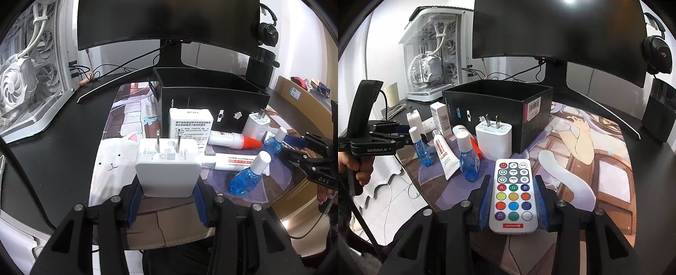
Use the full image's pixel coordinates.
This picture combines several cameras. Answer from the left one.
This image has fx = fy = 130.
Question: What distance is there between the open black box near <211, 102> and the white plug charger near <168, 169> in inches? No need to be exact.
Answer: My estimate is 4 in.

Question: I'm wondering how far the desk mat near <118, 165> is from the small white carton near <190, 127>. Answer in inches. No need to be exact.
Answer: I get 4 in.

